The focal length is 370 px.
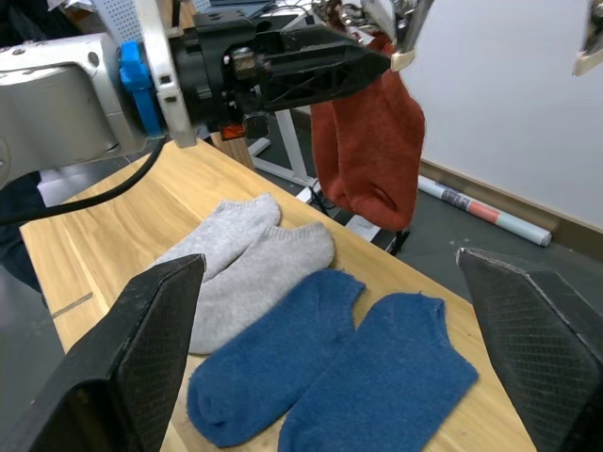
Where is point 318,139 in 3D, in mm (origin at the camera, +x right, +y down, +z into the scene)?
(18, -82, 360)

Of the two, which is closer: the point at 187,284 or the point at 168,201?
the point at 187,284

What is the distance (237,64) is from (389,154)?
159 millimetres

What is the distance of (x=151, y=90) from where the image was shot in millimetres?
200

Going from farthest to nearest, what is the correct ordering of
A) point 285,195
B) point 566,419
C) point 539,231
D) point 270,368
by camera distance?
point 539,231 > point 285,195 > point 270,368 > point 566,419

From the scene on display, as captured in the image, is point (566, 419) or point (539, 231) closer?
point (566, 419)

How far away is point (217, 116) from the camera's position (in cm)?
21.5

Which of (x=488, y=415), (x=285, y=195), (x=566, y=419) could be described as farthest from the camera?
(x=285, y=195)

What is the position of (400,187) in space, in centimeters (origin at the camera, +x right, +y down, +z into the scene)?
(9.0, -3.2, 33.3)

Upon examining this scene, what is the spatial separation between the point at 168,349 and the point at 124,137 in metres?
0.165

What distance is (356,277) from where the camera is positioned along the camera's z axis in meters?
0.356

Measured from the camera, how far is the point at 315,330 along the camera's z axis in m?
0.324

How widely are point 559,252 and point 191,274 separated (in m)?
1.209

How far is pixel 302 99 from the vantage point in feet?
0.690

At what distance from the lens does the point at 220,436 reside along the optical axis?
0.276 meters

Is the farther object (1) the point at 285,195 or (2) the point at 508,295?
(1) the point at 285,195

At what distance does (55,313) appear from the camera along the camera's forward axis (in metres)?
0.412

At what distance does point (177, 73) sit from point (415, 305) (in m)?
0.251

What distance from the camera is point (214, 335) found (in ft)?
1.102

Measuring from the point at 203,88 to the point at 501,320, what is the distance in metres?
0.182

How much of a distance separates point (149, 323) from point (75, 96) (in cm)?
16.2

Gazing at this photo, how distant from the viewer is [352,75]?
8.24 inches

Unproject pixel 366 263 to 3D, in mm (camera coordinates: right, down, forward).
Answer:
(66, 39, 367)
